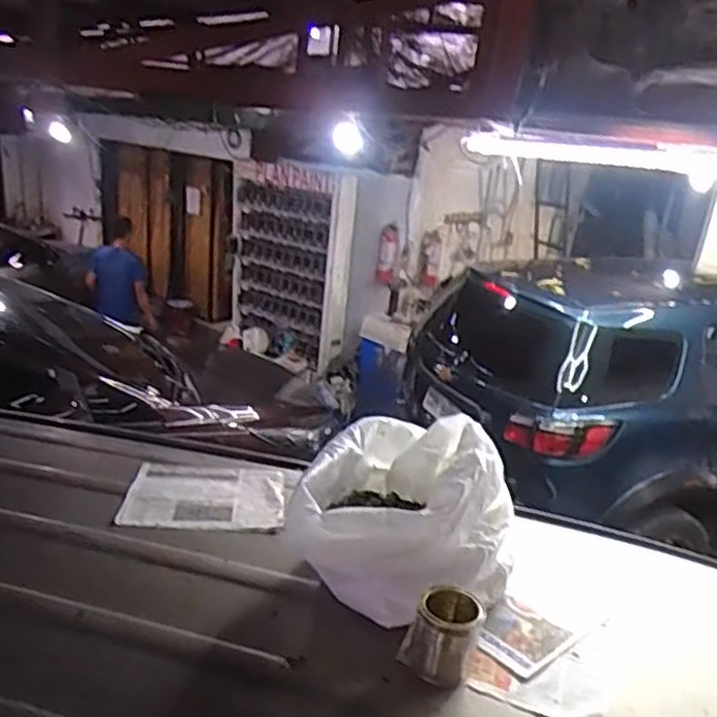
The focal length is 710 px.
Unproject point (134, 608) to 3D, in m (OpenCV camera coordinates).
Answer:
(-0.416, 0.465, 1.275)

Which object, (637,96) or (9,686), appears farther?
(637,96)

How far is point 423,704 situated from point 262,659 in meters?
0.252

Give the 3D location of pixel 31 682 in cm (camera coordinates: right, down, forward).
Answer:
(-47.7, 47.3, 98.7)

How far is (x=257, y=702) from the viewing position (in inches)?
38.12

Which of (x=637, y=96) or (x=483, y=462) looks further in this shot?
(x=637, y=96)

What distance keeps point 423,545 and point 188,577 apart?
473mm

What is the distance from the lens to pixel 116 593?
1.293m

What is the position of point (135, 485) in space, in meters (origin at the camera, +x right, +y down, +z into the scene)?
(-0.497, 0.286, 1.555)

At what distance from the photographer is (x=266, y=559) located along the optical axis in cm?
133.6

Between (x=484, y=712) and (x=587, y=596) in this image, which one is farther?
(x=587, y=596)

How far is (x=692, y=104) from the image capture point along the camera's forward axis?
1616 millimetres

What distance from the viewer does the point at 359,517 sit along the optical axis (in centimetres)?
114.3

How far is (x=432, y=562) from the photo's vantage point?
45.01 inches

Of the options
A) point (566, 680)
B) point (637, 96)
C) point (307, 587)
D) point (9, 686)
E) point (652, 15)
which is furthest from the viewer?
point (652, 15)

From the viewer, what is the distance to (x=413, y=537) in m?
1.137

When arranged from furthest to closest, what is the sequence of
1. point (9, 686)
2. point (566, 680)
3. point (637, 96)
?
point (637, 96) → point (566, 680) → point (9, 686)

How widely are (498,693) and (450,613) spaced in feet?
0.447

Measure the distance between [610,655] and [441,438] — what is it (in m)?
0.480

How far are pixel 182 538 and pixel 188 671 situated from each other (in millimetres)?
409

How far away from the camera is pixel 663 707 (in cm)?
107.4

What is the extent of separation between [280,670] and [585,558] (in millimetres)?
778

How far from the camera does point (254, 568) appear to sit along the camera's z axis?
4.344ft
